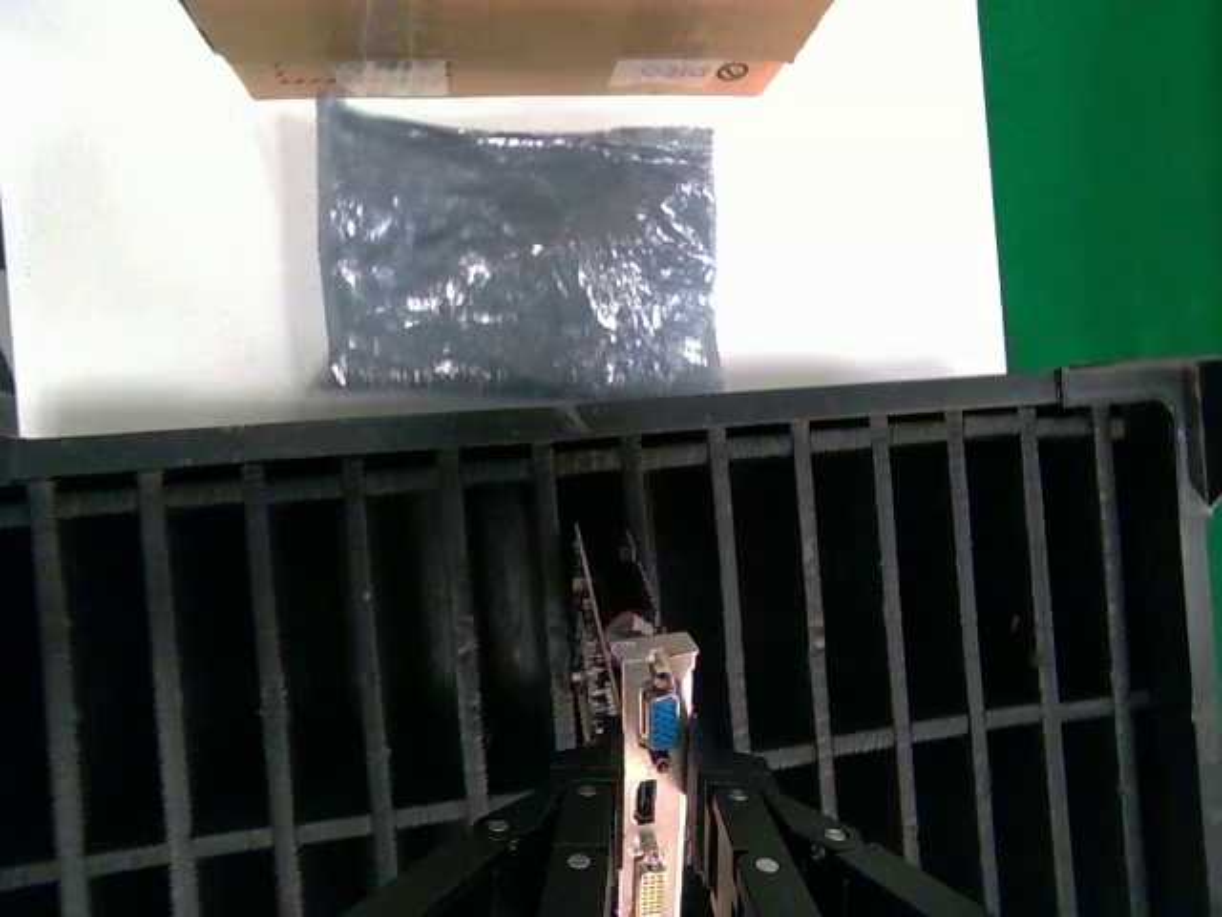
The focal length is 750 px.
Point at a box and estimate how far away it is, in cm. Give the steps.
Position in the image: (294, 48)
Edges: (216, 49), (799, 49)
Size in pixels = 799 - 216 = 583 px
True size ≈ 30.2 cm
Depth = focal length · true size / size in pixels = 750 · 30.2 / 583 = 38.9 cm
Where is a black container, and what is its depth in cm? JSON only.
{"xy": [281, 644], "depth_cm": 30.1}
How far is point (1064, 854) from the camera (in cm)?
35.3
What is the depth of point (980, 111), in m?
0.494
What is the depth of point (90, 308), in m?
0.405
